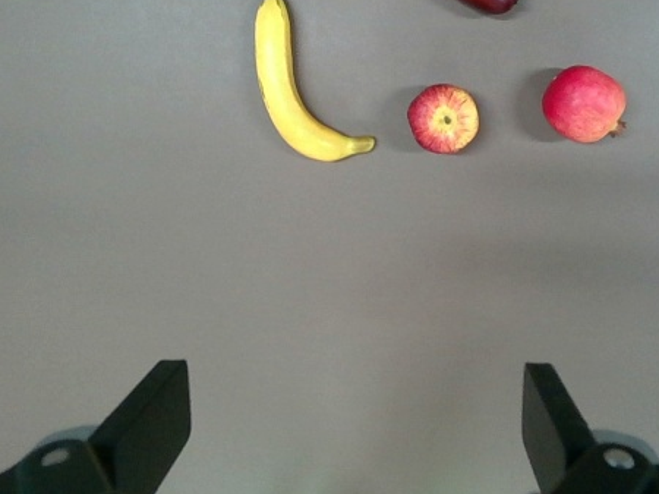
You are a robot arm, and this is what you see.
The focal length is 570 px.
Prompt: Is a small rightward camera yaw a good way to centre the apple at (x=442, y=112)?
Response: Yes.

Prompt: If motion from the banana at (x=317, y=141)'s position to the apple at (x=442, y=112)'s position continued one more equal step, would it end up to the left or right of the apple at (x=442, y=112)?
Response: Right.

